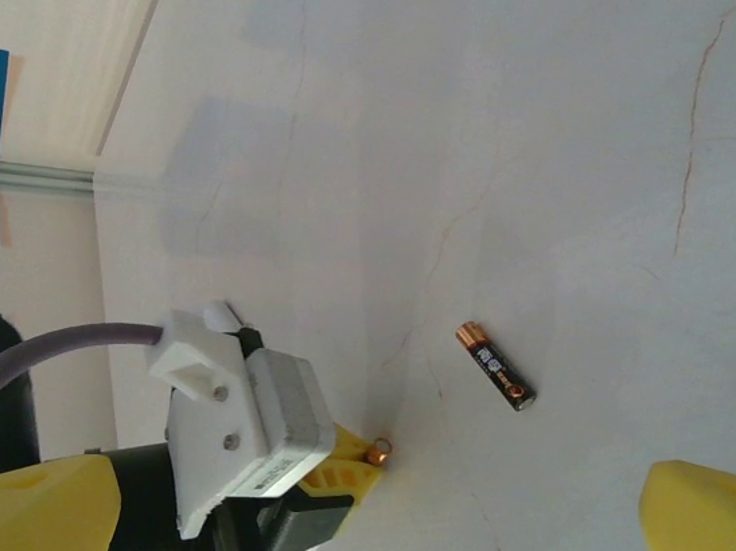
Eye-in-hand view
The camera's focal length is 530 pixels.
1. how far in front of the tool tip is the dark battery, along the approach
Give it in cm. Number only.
12.4
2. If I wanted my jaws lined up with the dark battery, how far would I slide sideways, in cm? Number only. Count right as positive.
4.1
